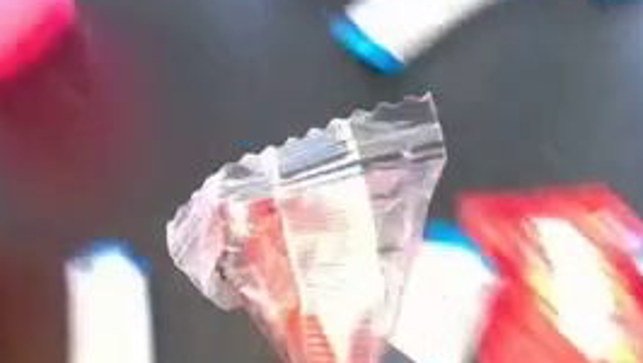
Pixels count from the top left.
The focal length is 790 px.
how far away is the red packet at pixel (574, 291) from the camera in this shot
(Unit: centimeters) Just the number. 30.4
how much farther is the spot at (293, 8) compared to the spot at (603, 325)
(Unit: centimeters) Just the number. 18.1
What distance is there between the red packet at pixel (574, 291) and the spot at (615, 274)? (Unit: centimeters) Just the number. 1.7
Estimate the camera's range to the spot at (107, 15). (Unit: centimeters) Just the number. 52.6
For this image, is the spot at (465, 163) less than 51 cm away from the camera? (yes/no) Yes.
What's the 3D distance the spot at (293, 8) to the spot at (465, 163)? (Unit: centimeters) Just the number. 16.5
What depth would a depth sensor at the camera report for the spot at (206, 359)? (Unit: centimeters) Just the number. 33.7
